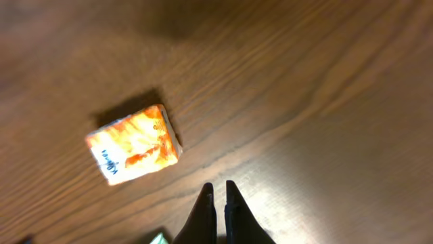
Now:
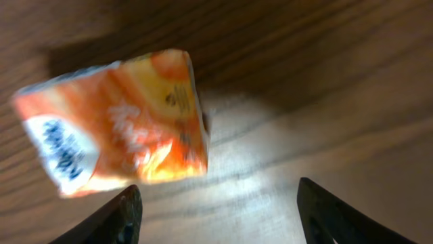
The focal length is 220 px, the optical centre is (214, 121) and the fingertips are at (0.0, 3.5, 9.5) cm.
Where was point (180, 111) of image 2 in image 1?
[160, 132]
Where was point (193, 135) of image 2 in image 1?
[169, 143]
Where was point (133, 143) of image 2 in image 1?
[141, 151]
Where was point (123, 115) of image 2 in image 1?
[135, 138]
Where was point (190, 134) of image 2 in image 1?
[167, 143]
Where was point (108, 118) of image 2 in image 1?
[128, 141]
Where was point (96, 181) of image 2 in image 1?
[125, 174]
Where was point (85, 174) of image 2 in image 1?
[119, 171]
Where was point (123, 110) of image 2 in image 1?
[135, 136]
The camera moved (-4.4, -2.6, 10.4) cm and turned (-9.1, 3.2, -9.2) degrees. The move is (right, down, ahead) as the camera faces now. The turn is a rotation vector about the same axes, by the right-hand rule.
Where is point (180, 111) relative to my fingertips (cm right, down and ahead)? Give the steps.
Match in image 1: (160, 132)
Lens distortion: small
Without the rotation = (160, 132) rotated by (9.1, -3.2, 9.2) degrees = (148, 87)
Disparity in x = 148 - 180 = -32 px
Pixels from centre = 148 - 214 = -66 px
Depth = (focal length × move right - pixels from centre × move ahead) / disparity = (220 × (-4.4) - (-66) × 10.4) / (-32) = (-968 - (-686.4)) / (-32) = -281.6 / (-32) = 8.8 cm
Right of the camera = (x - centre x) × depth / focal length = (180 - 214) × 8.8 / 220 = -1.4 cm
Down from the camera = (y - centre y) × depth / focal length = (111 - 121) × 8.8 / 220 = -0.4 cm
Offset = (right, down, depth) - fingertips = (-1.4, -0.4, 8.8) - (0.0, 3.5, 9.5) = (-1.4, -3.9, -0.7) cm
Would closing now pinch that exact spot? no
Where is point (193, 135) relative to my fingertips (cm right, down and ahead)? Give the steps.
Match in image 1: (169, 143)
Lens distortion: small
Without the rotation = (169, 143) rotated by (9.1, -3.2, 9.2) degrees = (156, 100)
Disparity in x = 156 - 193 = -37 px
Pixels from centre = 156 - 214 = -58 px
Depth = (focal length × move right - pixels from centre × move ahead) / disparity = (220 × (-4.4) - (-58) × 10.4) / (-37) = (-968 - (-603.2)) / (-37) = -364.8 / (-37) = 9.9 cm
Right of the camera = (x - centre x) × depth / focal length = (193 - 214) × 9.9 / 220 = -0.9 cm
Down from the camera = (y - centre y) × depth / focal length = (135 - 121) × 9.9 / 220 = 0.6 cm
Offset = (right, down, depth) - fingertips = (-0.9, 0.6, 9.9) - (0.0, 3.5, 9.5) = (-0.9, -2.9, 0.4) cm
Would closing now pinch that exact spot? no
